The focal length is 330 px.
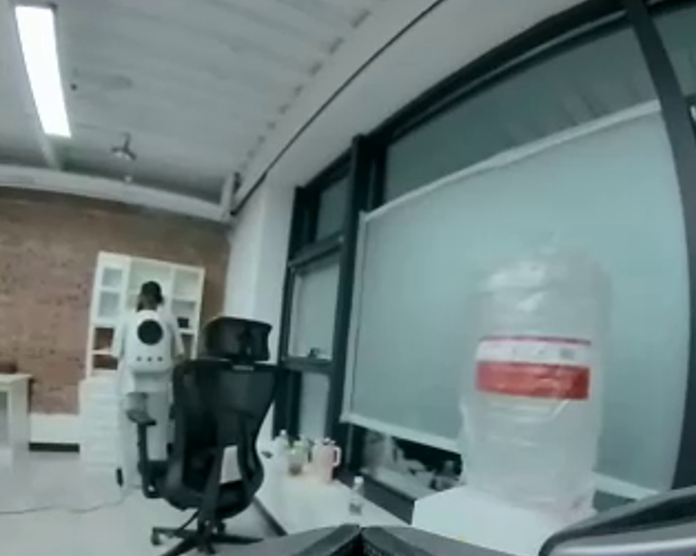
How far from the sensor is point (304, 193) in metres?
3.024

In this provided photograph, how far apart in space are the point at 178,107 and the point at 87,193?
1488 mm

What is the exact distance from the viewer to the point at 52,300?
267.7 centimetres

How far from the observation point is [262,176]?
303.7 centimetres

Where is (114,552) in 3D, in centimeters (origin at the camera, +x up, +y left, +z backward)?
(-131.4, 123.0, -112.2)

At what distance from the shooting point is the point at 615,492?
26.75 inches

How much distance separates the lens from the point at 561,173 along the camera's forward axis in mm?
1118

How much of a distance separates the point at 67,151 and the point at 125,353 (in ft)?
7.048

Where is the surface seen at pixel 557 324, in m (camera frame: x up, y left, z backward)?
(-0.061, -0.331, -0.477)

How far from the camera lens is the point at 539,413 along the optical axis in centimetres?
45.1

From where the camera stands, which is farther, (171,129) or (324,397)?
(171,129)

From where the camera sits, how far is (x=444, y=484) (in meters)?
1.280

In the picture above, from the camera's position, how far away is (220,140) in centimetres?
284.6

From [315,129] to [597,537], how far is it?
2509 millimetres

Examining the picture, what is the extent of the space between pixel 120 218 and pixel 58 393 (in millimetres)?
1860

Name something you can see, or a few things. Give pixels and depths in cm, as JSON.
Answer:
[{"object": "bottle", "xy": [539, 375], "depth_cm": 46.8}]

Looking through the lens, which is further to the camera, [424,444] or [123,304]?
[123,304]

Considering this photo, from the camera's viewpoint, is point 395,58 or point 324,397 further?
point 324,397
